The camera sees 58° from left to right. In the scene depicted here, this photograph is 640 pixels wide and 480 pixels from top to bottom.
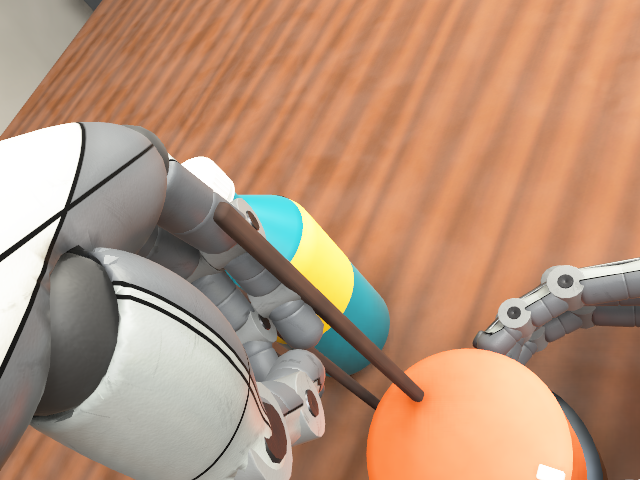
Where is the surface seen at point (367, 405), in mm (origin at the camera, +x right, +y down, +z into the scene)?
(31, 107, 373)

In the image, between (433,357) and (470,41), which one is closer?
(433,357)

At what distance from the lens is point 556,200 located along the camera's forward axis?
385 mm

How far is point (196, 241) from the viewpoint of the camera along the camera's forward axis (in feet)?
0.538

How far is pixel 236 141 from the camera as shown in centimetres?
60.1

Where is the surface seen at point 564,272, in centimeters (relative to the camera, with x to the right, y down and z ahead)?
(11.5, 1.5, 27.2)

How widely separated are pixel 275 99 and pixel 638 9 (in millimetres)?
336

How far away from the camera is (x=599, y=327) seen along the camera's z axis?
1.080ft

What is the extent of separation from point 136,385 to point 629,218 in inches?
13.71

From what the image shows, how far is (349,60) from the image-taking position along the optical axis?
581mm

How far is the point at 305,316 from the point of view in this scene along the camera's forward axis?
0.642 feet

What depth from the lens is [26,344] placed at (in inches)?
2.74

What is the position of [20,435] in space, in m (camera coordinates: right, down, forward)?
(-0.036, 0.024, 0.070)

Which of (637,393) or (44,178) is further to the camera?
(637,393)

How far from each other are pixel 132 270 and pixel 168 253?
0.083m

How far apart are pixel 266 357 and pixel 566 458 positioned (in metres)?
0.134

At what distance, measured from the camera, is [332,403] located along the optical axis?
15.18 inches

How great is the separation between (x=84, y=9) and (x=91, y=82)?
1478mm

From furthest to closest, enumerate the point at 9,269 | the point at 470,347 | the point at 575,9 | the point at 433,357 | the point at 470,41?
1. the point at 470,41
2. the point at 575,9
3. the point at 470,347
4. the point at 433,357
5. the point at 9,269

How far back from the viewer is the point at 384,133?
0.500 meters

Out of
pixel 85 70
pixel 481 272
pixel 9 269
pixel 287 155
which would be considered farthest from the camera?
pixel 85 70

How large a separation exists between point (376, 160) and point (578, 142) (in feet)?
0.517

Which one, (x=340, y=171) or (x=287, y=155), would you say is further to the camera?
(x=287, y=155)
